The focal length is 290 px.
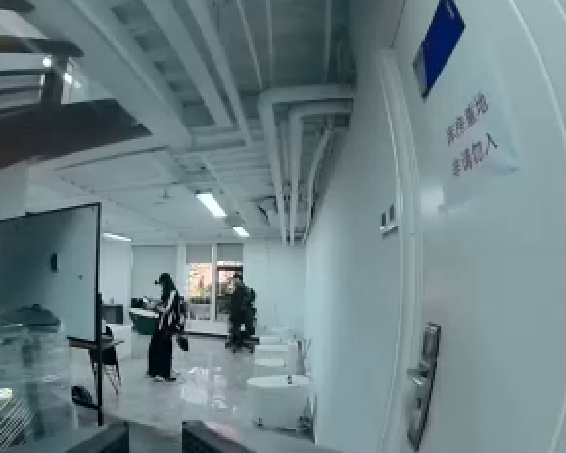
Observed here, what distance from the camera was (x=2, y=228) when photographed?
5.379ft

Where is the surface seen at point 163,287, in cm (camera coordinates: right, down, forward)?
(-161.7, 83.4, 384.1)

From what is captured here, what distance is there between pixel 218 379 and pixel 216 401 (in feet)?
2.37

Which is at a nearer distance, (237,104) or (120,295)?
(237,104)

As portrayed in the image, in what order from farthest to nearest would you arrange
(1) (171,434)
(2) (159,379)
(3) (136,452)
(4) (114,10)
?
1. (2) (159,379)
2. (1) (171,434)
3. (3) (136,452)
4. (4) (114,10)

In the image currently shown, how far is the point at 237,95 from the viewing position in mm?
1696

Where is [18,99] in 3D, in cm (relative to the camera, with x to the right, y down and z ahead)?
(-240.4, -143.8, 208.6)

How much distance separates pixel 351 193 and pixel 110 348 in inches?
124.88

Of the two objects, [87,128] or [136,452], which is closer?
[87,128]

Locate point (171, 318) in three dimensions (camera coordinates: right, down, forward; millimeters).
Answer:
(-1489, 1279, 3790)

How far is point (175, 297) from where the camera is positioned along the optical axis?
3849 millimetres

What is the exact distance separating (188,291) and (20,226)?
3.49 m

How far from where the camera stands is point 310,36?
169.9cm

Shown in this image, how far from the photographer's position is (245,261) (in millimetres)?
5337

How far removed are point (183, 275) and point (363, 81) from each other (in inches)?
166.42

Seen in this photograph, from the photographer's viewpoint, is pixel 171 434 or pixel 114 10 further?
pixel 171 434

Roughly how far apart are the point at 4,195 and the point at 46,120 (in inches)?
63.29

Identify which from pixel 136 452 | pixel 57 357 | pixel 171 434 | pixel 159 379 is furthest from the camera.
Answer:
pixel 159 379

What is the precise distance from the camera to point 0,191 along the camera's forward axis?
176.7 cm

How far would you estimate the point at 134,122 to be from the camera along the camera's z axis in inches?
73.37

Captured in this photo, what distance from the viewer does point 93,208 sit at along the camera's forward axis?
1.58 meters

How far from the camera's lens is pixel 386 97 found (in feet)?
3.62

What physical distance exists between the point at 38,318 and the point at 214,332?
421.4 centimetres
